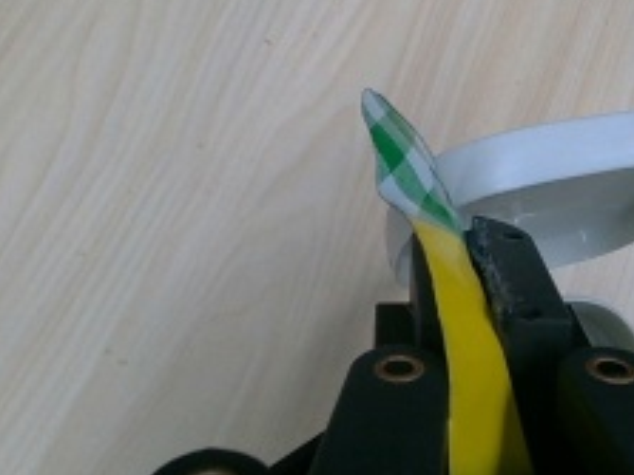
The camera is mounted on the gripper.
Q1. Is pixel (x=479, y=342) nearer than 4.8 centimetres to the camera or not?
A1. No

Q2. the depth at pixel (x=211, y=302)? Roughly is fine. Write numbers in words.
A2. Twenty-nine centimetres

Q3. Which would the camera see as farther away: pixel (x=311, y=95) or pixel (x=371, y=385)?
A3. Pixel (x=311, y=95)

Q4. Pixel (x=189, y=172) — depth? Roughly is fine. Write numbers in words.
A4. Thirty-one centimetres

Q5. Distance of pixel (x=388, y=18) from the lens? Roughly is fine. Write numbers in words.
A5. Thirty-two centimetres

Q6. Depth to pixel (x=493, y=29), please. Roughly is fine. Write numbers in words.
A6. Thirty-two centimetres

